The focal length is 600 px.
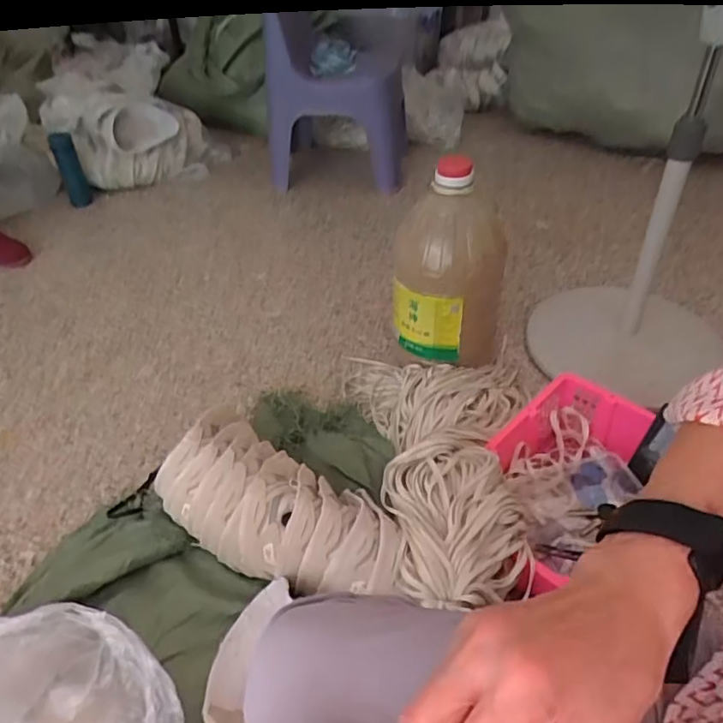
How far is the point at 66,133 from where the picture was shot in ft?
4.656

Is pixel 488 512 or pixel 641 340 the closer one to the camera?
pixel 488 512

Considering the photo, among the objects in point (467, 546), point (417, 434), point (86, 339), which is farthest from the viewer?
point (86, 339)

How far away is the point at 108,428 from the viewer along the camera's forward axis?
3.589 ft

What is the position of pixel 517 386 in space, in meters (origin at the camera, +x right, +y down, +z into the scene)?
(0.326, 0.053, 1.249)

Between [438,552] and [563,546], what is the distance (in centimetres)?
26.6

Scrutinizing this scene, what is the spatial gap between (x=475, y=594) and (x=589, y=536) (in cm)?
29.9

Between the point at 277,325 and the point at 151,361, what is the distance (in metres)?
0.283

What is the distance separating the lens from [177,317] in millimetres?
1304

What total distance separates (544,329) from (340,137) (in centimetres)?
77.8

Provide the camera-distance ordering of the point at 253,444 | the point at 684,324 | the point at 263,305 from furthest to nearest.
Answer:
the point at 684,324, the point at 263,305, the point at 253,444

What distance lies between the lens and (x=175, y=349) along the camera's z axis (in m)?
1.241

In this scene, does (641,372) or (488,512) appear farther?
(641,372)

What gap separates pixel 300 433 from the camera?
3.461 feet

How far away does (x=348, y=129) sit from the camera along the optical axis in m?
1.625

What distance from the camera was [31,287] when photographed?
1.371 metres

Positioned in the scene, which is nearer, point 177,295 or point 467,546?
point 467,546

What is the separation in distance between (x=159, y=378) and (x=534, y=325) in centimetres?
90.2

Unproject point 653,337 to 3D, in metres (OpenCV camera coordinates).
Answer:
(0.715, -0.060, 1.466)

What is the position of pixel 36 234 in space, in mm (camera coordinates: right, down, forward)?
(-802, -314, 1476)

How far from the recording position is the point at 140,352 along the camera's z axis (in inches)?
48.26

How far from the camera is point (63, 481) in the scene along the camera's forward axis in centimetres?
101.2

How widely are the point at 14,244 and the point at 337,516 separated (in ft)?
3.669
